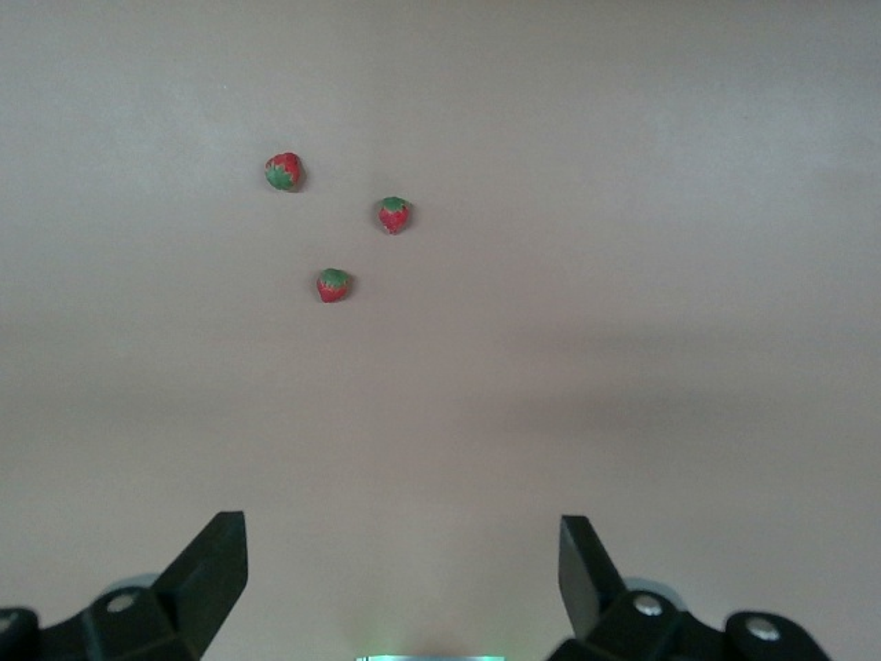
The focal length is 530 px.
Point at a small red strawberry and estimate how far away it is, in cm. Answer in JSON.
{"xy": [282, 168], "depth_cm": 52.0}
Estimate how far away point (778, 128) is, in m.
0.555
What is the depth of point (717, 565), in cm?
67.2
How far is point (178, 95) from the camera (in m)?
0.528
